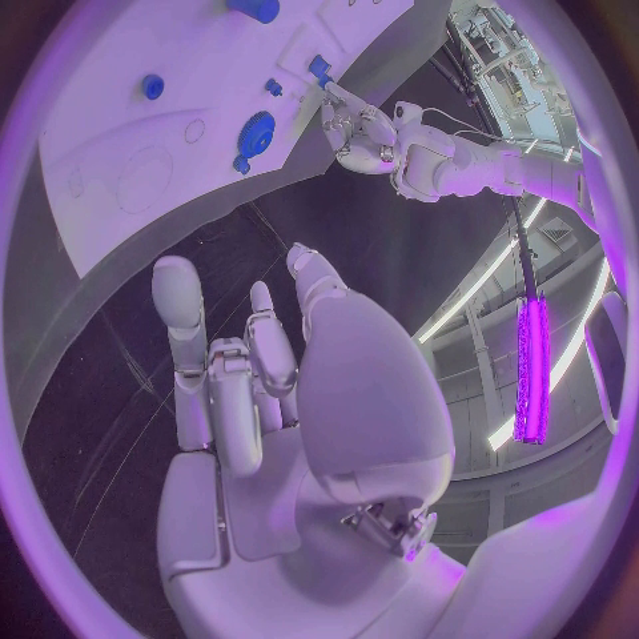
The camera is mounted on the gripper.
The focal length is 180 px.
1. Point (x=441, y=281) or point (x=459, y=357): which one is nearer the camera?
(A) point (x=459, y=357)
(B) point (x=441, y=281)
B
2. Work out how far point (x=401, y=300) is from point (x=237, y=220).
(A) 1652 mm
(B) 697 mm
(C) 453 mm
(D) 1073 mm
D
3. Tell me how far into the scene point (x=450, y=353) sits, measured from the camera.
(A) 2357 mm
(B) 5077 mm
A
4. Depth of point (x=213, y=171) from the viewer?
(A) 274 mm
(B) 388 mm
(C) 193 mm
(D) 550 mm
C
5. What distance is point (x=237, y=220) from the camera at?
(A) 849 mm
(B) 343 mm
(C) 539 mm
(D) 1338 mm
A
